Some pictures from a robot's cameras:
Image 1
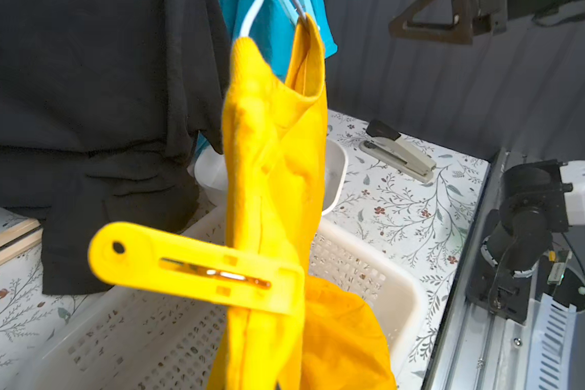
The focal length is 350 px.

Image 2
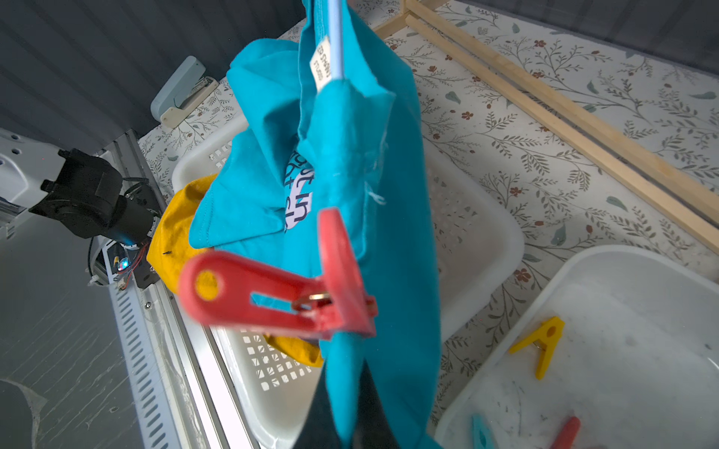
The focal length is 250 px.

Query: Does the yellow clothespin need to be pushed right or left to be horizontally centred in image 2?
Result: left
